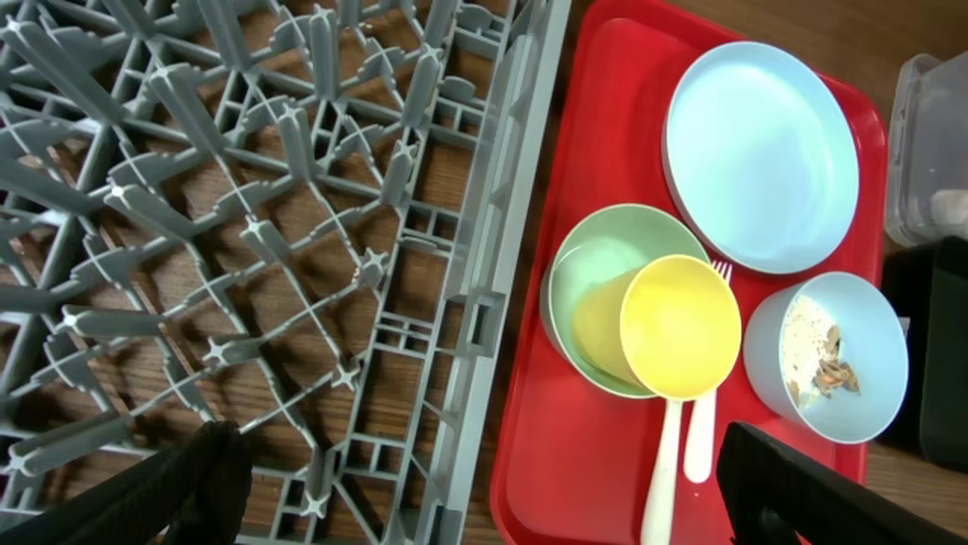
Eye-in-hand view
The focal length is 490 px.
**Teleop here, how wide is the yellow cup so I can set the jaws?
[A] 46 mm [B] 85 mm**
[B] 85 mm

